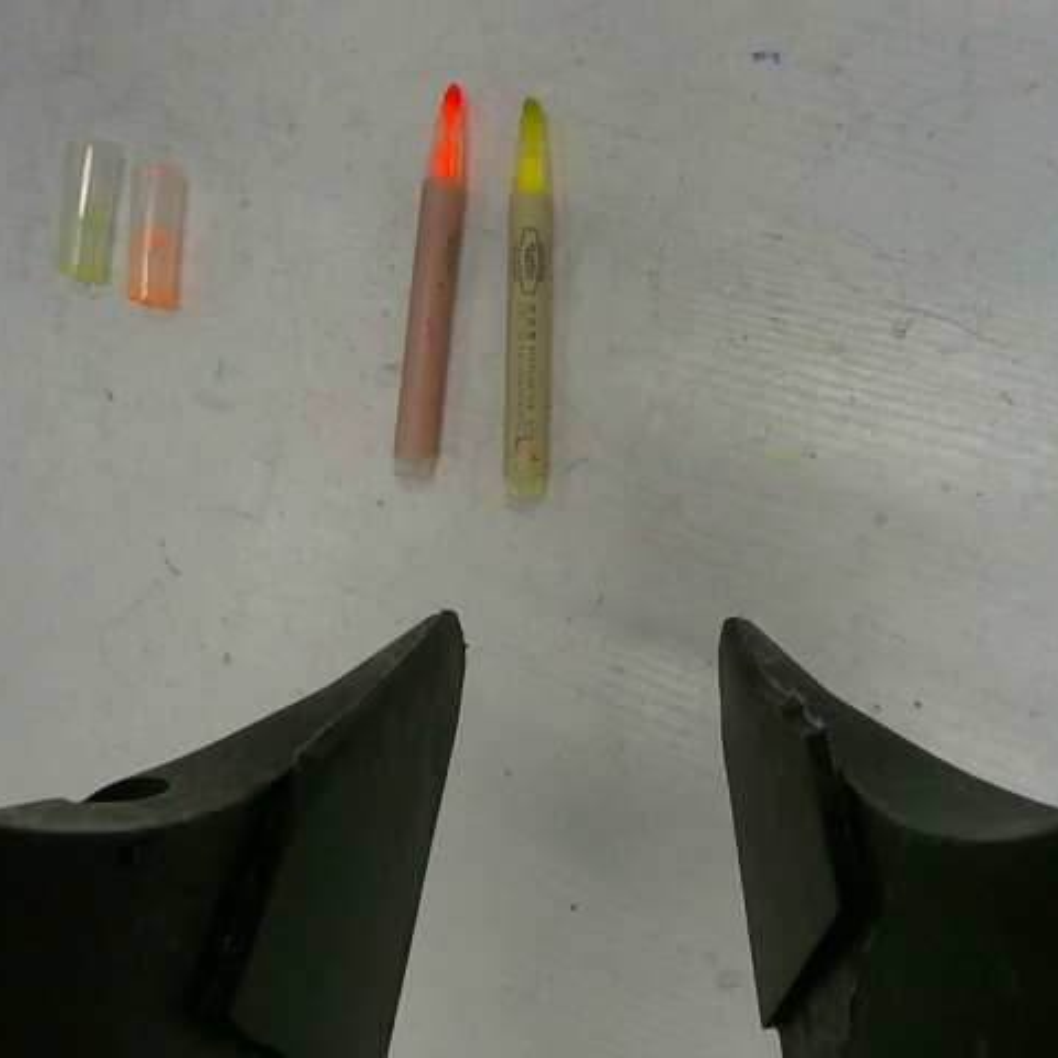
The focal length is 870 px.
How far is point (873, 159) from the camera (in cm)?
21.7
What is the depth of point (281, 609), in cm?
26.2
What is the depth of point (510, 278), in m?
0.231
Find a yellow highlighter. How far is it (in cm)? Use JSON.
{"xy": [527, 285], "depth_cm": 22.9}
